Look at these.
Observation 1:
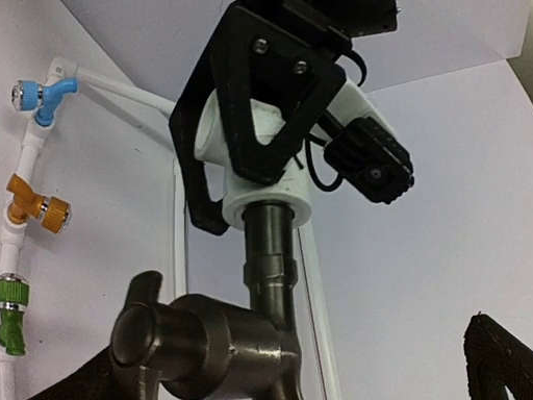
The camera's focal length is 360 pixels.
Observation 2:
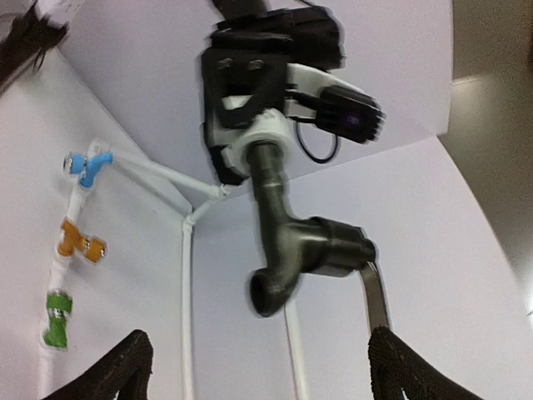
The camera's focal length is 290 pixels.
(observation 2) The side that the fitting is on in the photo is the left.
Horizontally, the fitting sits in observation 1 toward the left.
